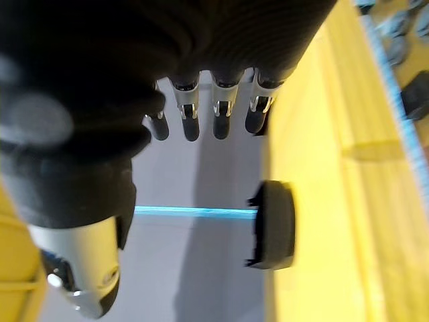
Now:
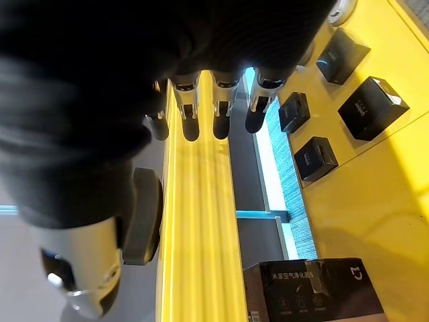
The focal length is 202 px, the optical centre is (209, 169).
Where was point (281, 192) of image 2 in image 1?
hidden
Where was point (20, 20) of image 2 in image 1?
on the gripper
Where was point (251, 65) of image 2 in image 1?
on the gripper
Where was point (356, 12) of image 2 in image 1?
out of view
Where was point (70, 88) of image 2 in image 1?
on the gripper
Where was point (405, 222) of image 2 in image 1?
out of view
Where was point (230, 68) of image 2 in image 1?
on the gripper
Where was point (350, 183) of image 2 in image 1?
out of view
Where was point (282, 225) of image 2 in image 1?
hidden
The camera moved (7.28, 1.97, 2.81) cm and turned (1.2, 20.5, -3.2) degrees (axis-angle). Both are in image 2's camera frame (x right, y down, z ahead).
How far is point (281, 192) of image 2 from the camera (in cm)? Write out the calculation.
Same point in image 1: hidden, so can't triangulate
Estimated depth ≈ 100.2 cm
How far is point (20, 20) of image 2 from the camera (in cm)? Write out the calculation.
Same point in image 1: it moves with the camera, so can't triangulate
Estimated depth ≈ 3.5 cm
